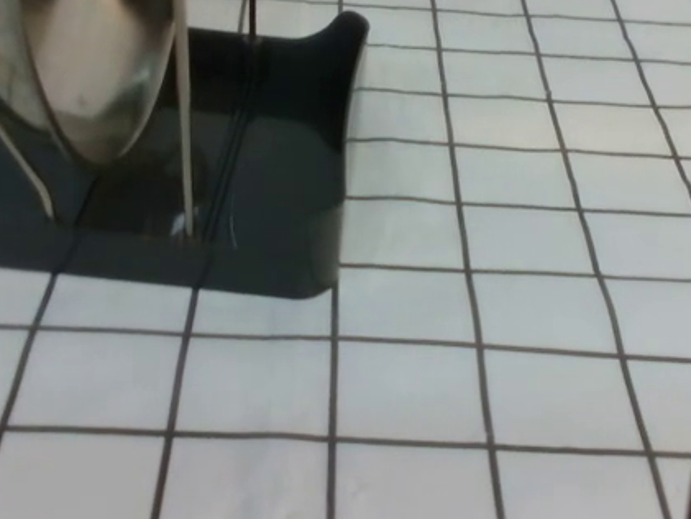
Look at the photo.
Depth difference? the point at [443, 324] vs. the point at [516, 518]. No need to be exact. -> 5 cm.
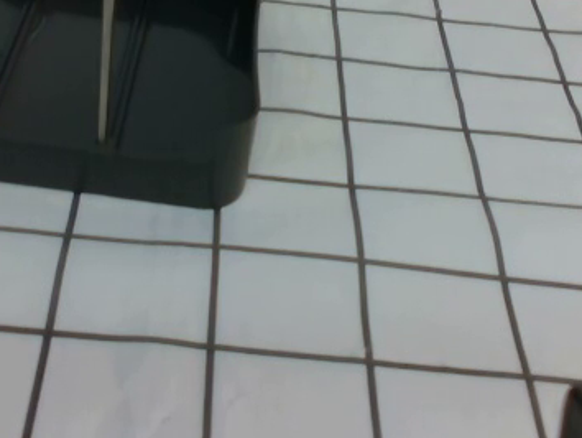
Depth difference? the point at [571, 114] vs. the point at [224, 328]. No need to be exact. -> 11 cm.
